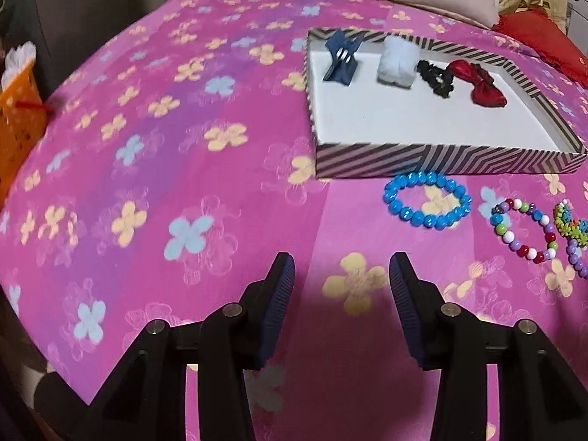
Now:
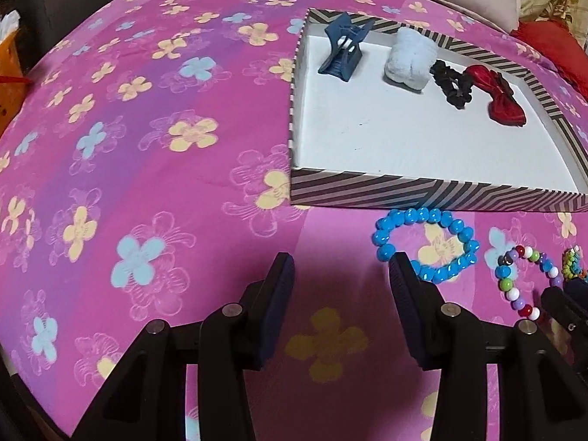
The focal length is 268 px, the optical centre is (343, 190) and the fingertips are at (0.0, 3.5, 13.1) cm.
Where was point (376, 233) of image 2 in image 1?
[386, 194]
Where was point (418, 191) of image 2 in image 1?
[413, 156]
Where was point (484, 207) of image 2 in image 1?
[472, 169]
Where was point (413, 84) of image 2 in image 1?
[402, 81]
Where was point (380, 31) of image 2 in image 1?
[370, 41]
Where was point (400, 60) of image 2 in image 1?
[389, 63]
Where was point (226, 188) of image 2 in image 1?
[261, 173]
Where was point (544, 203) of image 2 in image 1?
[526, 164]
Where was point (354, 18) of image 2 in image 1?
[347, 33]
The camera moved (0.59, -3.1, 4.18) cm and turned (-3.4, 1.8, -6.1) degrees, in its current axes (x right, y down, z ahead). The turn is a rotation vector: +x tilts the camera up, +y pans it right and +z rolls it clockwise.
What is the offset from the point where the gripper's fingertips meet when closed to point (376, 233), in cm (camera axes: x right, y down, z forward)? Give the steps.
Same point in image 1: (386, 194)
Lens distortion: small
With the camera's turn undone = (386, 194) rotated by (3.4, -1.8, 6.1) degrees = (378, 182)
Disparity in y = 182 - 233 = -51 px
Pixels from centre = 182 - 190 = -8 px
Depth = (focal length * move down - pixels from centre * move ahead) / disparity = (268 * (-3.1) - (-8) * 4.18) / (-51) = (-830.8 - (-33.44)) / (-51) = -797.36 / (-51) = 15.6 cm
Right of the camera = (x - centre x) * depth / focal length = (376 - 343) * 15.6 / 268 = 1.9 cm
Down from the camera = (y - centre y) * depth / focal length = (233 - 190) * 15.6 / 268 = 2.5 cm
From the fingertips = (right, down, depth) - fingertips = (1.9, 2.5, 15.6) - (0.0, 3.5, 13.1) = (1.9, -1.0, 2.5) cm
Would closing now pinch that exact spot? no
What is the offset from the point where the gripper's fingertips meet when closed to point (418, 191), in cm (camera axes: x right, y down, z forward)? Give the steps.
Same point in image 1: (413, 156)
Lens distortion: small
With the camera's turn undone = (413, 156) rotated by (3.4, -1.8, 6.1) degrees = (409, 147)
Disparity in y = 147 - 191 = -44 px
Pixels from centre = 147 - 190 = -43 px
Depth = (focal length * move down - pixels from centre * move ahead) / disparity = (268 * (-3.1) - (-43) * 4.18) / (-44) = (-830.8 - (-179.74)) / (-44) = -651.06 / (-44) = 14.8 cm
Right of the camera ≈ 4.3 cm
Down from the camera ≈ 0.1 cm
From the fingertips = (right, down, depth) - fingertips = (4.3, 0.1, 14.8) - (0.0, 3.5, 13.1) = (4.3, -3.4, 1.7) cm
Would closing now pinch that exact spot? no
